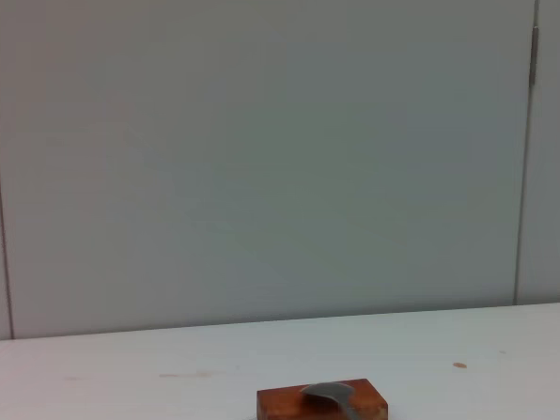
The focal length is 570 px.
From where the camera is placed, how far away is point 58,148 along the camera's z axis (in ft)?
1.296

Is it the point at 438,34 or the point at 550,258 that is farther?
the point at 550,258

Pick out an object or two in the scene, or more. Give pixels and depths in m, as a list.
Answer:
- grey wall [269, 151]: 0.423 m

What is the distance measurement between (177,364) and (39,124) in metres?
0.185

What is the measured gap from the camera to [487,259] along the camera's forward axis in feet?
1.567

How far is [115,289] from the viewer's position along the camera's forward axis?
42.5cm

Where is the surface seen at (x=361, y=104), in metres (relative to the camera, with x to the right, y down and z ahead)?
(0.061, -0.079, 0.429)

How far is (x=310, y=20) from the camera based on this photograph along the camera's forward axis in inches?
16.06

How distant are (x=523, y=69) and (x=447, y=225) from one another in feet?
0.442

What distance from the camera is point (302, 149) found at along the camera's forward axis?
16.83 inches

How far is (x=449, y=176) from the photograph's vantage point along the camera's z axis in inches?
17.95

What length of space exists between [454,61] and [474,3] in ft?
0.145

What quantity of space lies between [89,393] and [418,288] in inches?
10.42

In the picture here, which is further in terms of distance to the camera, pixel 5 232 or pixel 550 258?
pixel 550 258

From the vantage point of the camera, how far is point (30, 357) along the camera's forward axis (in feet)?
1.277

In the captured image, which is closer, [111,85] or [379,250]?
[111,85]

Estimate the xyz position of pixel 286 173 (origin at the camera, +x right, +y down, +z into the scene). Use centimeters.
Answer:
(0.5, -2.8, 42.9)

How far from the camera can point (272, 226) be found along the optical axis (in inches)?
17.17
